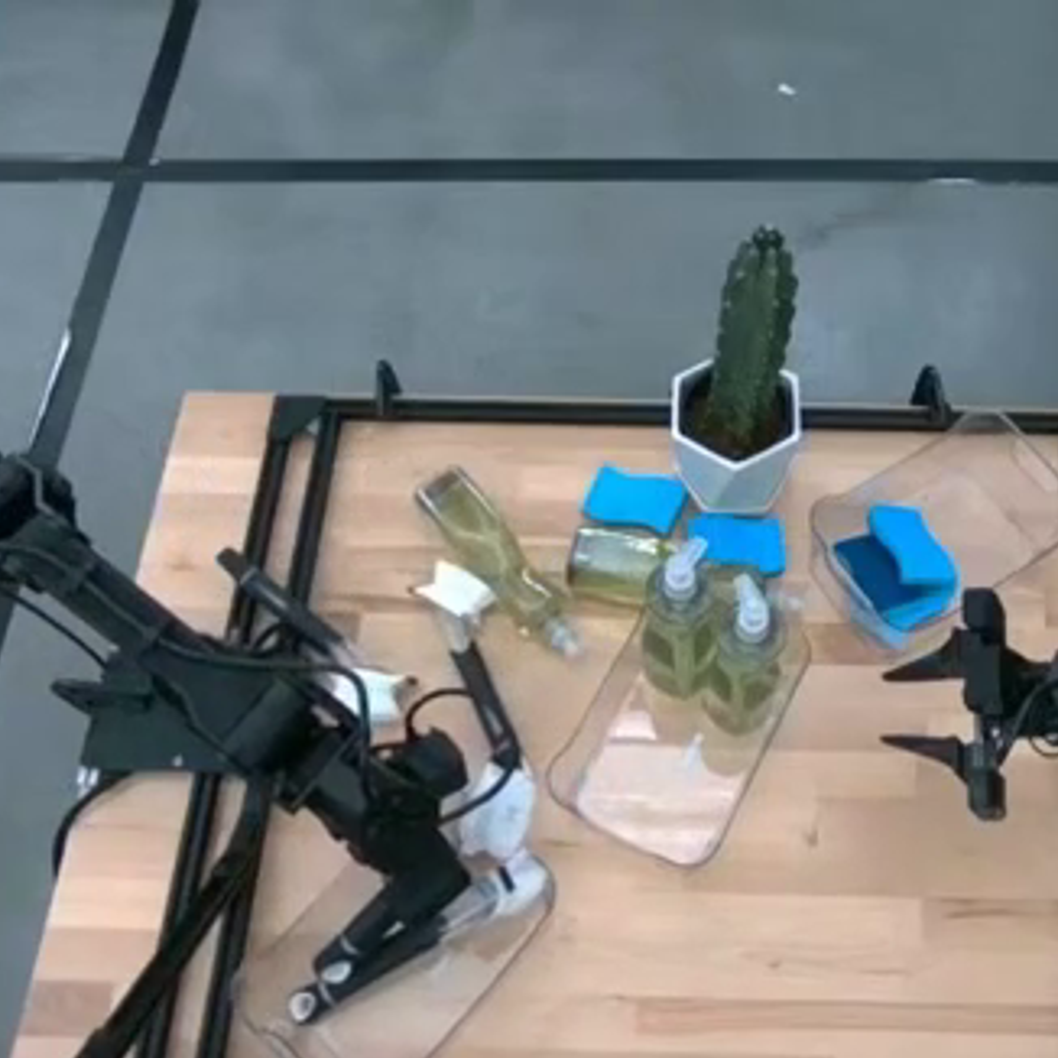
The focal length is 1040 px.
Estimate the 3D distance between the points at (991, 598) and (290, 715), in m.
0.550
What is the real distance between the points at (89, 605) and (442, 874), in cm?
31.4
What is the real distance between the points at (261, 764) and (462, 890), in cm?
18.9
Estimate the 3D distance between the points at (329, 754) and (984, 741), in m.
0.504
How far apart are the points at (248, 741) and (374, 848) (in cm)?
11.3
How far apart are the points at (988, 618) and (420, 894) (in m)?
0.499
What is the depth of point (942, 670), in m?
0.878
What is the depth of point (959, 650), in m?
0.853
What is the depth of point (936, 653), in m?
0.869
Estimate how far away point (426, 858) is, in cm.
80.4
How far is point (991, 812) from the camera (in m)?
0.793
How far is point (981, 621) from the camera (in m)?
0.845
